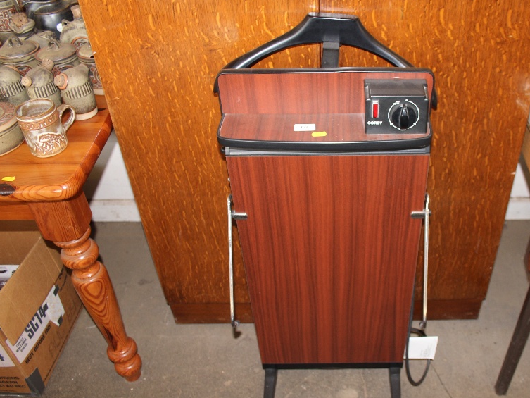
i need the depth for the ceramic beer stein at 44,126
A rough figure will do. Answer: ~1.6 m
